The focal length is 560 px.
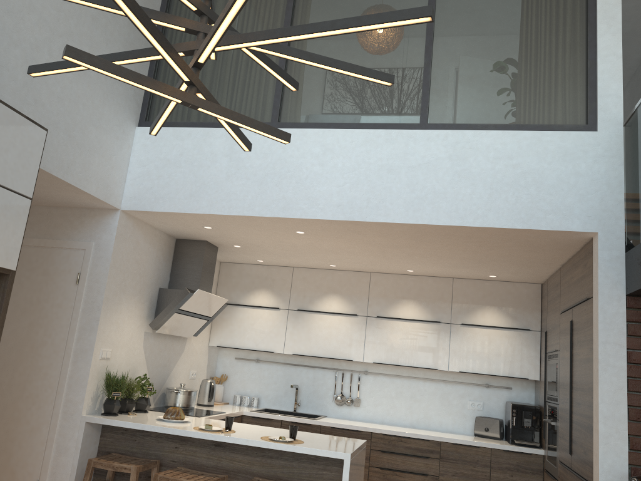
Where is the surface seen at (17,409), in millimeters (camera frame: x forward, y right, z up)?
(4133, -2258, -1261)

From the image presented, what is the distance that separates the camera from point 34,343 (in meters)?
4.23

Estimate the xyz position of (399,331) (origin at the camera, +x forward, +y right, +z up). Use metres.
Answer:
(5.73, 0.81, -0.94)

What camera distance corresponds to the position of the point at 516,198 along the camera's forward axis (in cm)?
374

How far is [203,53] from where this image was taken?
1.33m

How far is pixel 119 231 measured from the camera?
4.35 m

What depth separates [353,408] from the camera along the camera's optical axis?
5957 mm

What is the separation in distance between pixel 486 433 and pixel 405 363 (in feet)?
3.31

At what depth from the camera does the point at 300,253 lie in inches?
211

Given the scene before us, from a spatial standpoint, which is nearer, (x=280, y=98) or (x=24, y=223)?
(x=24, y=223)

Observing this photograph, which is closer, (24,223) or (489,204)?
(24,223)

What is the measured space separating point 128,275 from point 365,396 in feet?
9.42

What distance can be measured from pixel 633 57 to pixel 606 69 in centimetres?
402

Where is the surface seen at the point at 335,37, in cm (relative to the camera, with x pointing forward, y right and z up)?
(437, 12, 160)

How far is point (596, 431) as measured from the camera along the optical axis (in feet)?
11.0

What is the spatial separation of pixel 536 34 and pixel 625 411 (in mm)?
2621

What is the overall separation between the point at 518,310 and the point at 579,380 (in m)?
1.74

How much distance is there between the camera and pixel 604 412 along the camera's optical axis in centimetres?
333

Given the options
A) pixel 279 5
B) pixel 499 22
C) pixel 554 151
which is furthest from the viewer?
pixel 279 5

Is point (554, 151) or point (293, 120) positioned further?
point (293, 120)

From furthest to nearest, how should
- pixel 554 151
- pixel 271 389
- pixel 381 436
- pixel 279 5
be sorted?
1. pixel 271 389
2. pixel 381 436
3. pixel 279 5
4. pixel 554 151

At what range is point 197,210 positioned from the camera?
4212mm

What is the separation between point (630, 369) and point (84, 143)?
385cm
